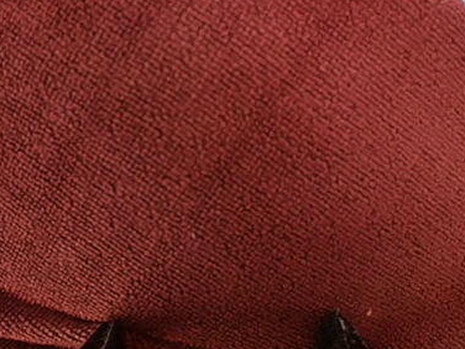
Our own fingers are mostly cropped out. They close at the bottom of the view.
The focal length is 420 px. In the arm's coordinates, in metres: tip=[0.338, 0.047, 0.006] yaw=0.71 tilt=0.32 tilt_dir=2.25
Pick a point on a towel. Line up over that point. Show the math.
Towel: at (139, 88)
Where the gripper would land: (223, 338)
Error right in the picture ≈ -0.015 m
Error up in the picture ≈ 0.061 m
Picture right, in the arm's axes = (cos(yaw), sin(yaw)) = (cos(0.71), sin(0.71)) = (0.758, 0.652)
Picture up, in the arm's axes = (-sin(yaw), cos(yaw)) = (-0.652, 0.758)
Move = error right × picture right + error up × picture up = -0.015 × (0.758, 0.652) + 0.061 × (-0.652, 0.758) = (-0.051, 0.036) m
Target = tip + move = (0.338, 0.047) + (-0.051, 0.036) = (0.287, 0.083) m
Distance to move = √((-0.051)² + 0.036²) = 0.062 m
Lined up before the move (within 0.02 m)? 0.062 ≥ 0.02, so no
